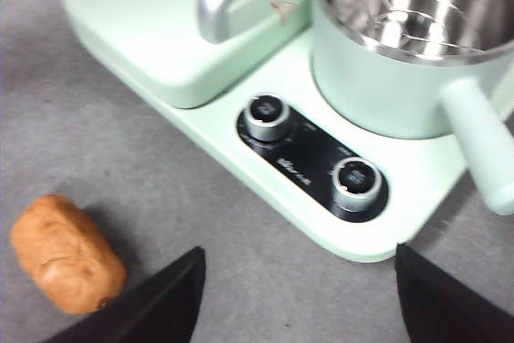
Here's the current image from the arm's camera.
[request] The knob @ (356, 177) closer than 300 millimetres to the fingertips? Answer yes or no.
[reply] Yes.
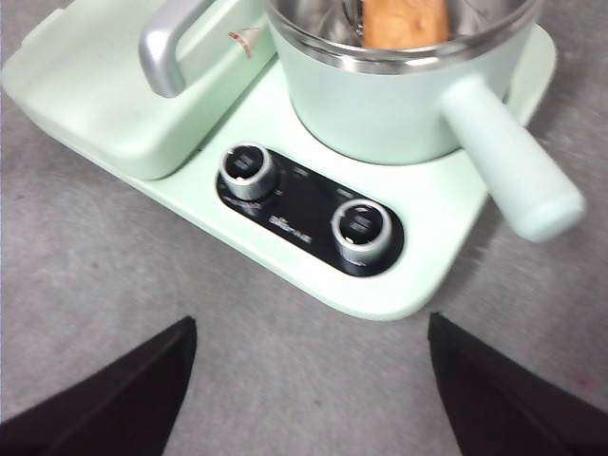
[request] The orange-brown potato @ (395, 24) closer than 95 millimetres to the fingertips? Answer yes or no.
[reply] No.
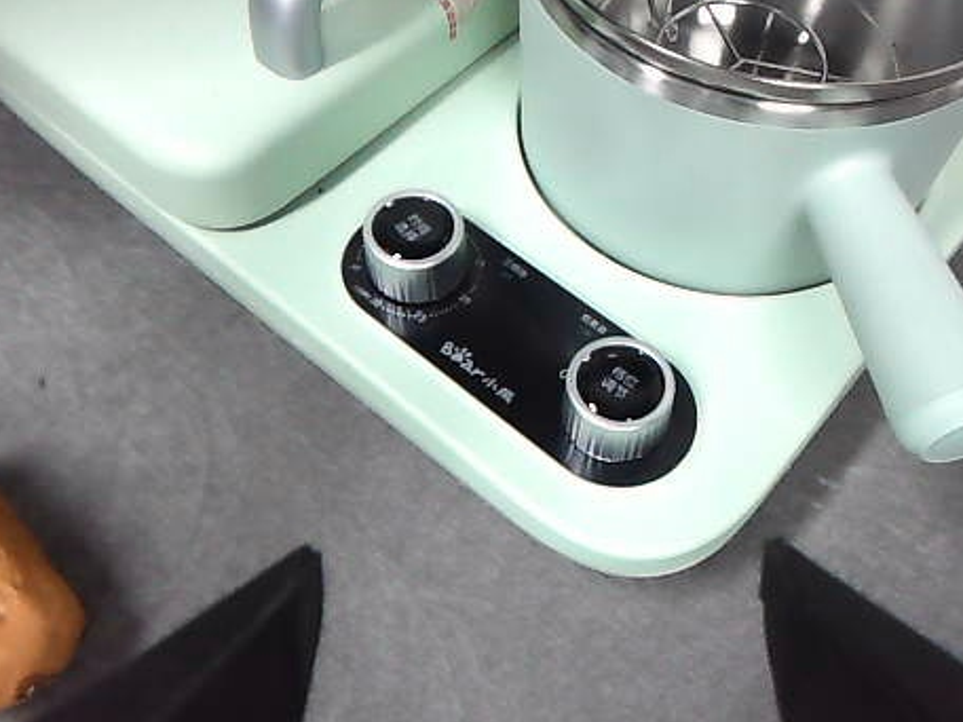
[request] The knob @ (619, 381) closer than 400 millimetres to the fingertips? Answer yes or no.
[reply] Yes.
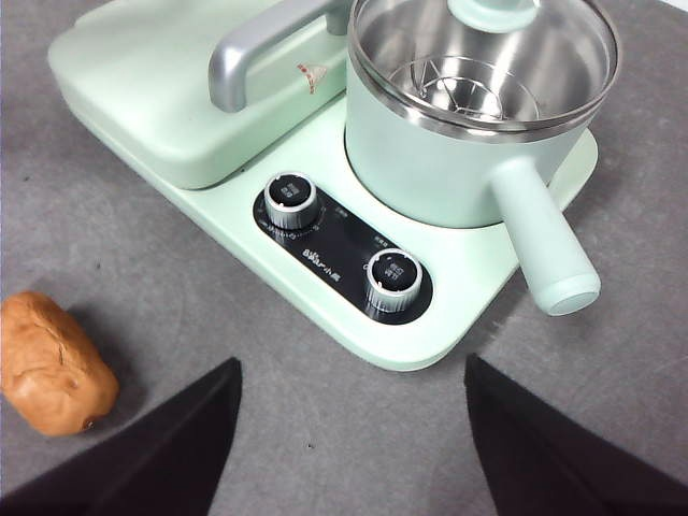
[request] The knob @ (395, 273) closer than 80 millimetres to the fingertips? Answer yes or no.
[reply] No.
